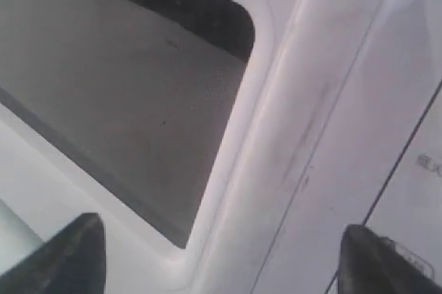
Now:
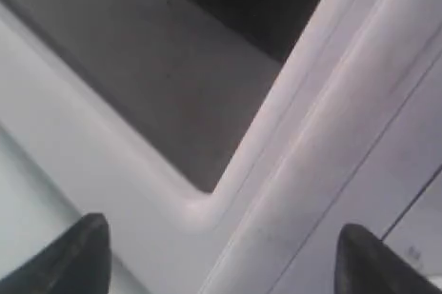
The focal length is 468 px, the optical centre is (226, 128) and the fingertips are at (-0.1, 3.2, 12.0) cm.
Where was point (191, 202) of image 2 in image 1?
[167, 259]
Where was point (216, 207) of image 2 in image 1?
[188, 266]
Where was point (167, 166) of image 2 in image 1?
[144, 222]
